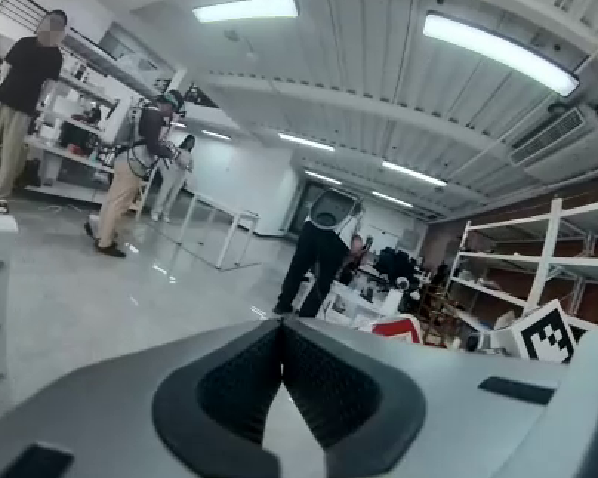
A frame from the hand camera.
So how far away from us is the spot at (353,129) in this picture? Tell me briefly.
Maybe 12 feet.
The spot at (88,160) and the spot at (168,193): which is further from the camera? Tell me briefly.
The more distant is the spot at (168,193).
I want the one farther from the camera, the spot at (299,52) or the spot at (335,99). Tell me briefly.
The spot at (335,99) is further.
